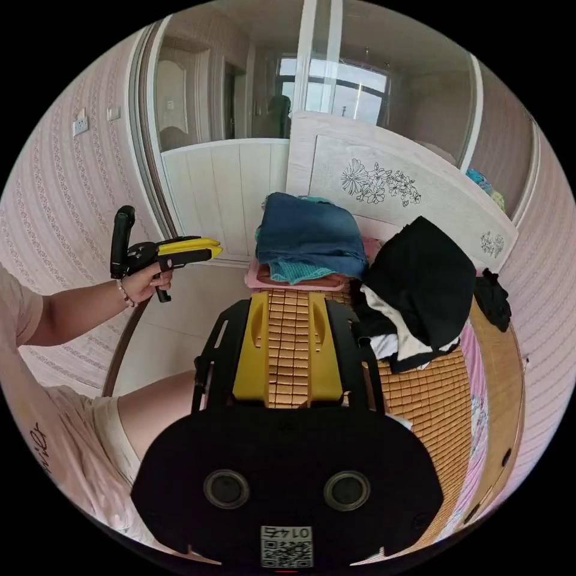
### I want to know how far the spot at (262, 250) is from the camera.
377 millimetres.

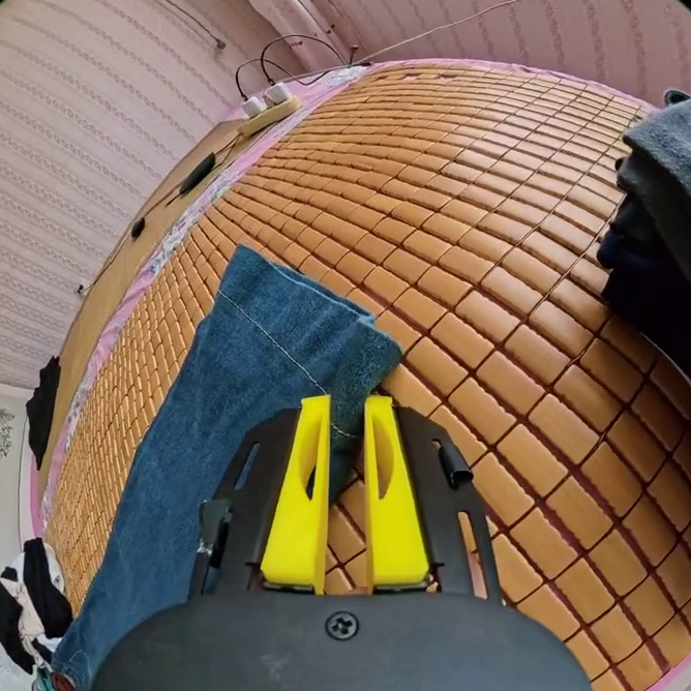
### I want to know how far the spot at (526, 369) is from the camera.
149 millimetres.

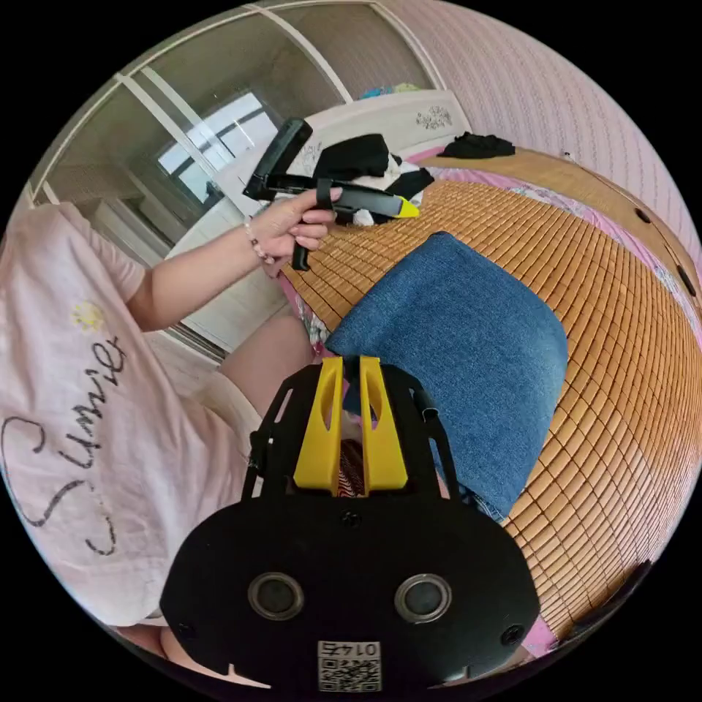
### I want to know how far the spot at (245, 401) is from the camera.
342 millimetres.

